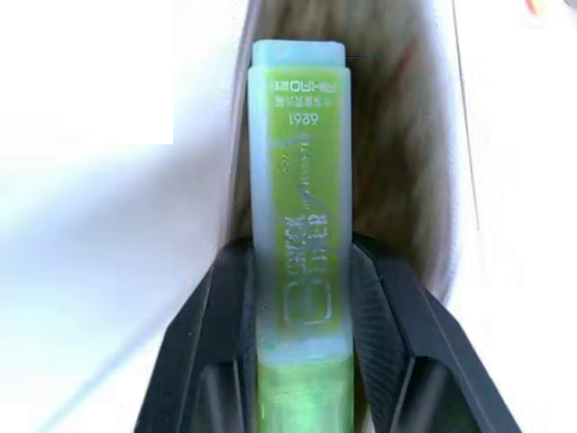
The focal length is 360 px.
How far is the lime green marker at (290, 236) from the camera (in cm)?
8.7
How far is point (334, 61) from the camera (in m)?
0.090
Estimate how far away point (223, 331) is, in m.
0.061
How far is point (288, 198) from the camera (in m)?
0.086
